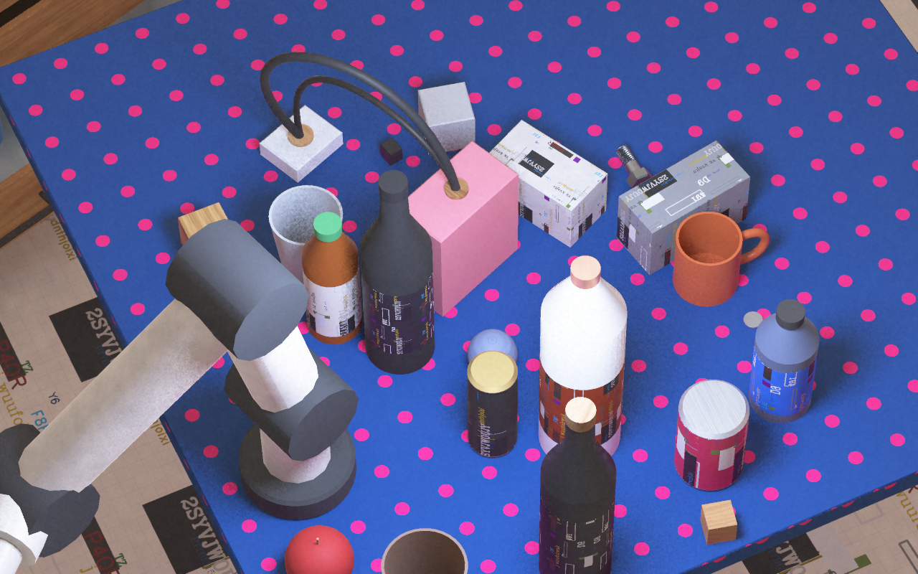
3D dist the coin at pixel 752,319 to the block at pixel 391,151: 1.5 ft
range to the box at pixel 553,183: 12.0 ft
the bottle at pixel 581,354 distance from lens: 11.0 ft
the coin at pixel 752,319 distance to camera: 12.0 ft
the block at pixel 391,151 camera depth: 12.3 ft
the point at 95,117 z-depth: 12.5 ft
